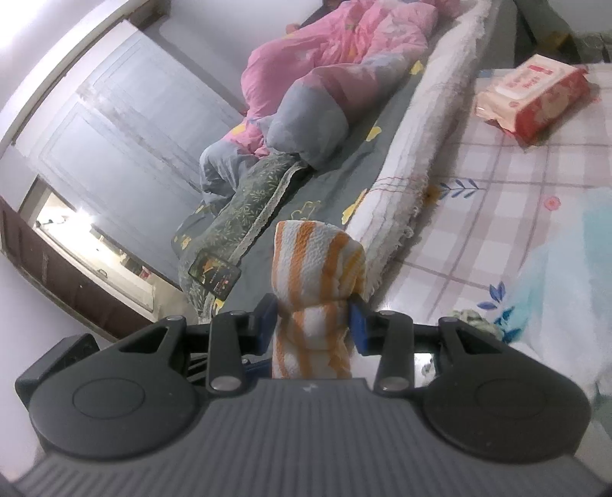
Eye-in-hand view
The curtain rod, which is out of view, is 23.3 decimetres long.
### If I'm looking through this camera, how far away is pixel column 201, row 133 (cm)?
Approximately 255.7 centimetres.

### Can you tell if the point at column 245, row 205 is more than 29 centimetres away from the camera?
Yes.

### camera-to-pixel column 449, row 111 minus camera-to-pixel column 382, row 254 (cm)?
Around 5.9 centimetres, I think.

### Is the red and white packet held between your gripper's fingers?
No, the packet is lying on the checked cover.

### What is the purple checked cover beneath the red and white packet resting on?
The checked cover is mostly white, not purple

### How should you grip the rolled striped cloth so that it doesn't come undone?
Gently but firmly around the middle

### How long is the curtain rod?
The curtain rod is 23.3 decimetres long.

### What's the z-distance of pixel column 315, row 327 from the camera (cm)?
Roughly 11.9 centimetres.

